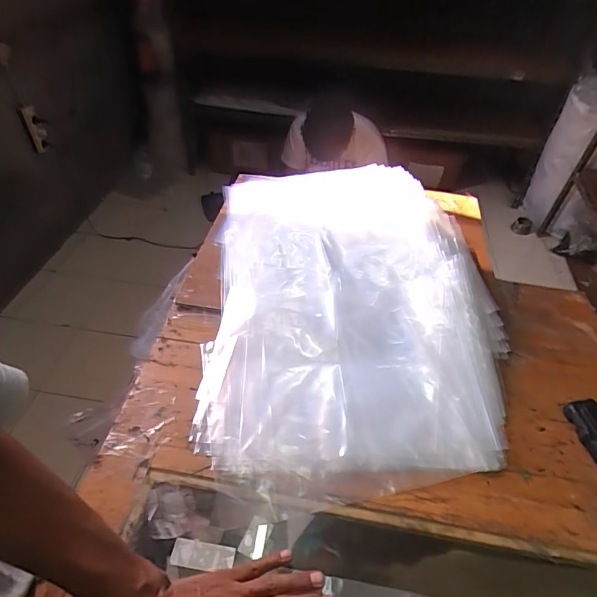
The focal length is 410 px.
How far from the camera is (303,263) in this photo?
2.502 feet

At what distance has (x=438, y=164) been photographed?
7.598ft

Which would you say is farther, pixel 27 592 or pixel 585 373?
pixel 585 373

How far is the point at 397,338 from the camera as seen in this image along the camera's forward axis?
0.662m

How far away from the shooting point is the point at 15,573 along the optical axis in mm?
424

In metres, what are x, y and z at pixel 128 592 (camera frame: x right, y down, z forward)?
(-0.158, 0.272, 0.383)

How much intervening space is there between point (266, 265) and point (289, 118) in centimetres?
151.5

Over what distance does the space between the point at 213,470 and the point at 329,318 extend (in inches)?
11.41

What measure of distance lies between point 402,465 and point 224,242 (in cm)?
51.6

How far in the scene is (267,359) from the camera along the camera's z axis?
0.636m

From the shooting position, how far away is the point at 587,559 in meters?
0.478

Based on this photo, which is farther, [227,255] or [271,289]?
[227,255]

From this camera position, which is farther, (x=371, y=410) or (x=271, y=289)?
(x=271, y=289)

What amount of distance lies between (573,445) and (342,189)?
732 millimetres

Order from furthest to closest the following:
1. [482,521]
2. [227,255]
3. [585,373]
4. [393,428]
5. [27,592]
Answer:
[227,255] > [585,373] > [393,428] > [482,521] > [27,592]

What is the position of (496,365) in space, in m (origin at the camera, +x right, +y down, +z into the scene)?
(0.311, 0.105, 0.650)

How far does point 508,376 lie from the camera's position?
648 mm

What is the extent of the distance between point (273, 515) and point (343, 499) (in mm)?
87

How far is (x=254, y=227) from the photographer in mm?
837

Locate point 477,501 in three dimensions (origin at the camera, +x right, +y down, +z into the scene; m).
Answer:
(0.223, 0.254, 0.518)

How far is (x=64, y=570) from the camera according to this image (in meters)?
0.370

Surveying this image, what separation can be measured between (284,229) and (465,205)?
1.415 ft

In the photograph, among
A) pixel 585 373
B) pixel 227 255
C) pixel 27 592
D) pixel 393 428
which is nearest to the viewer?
pixel 27 592
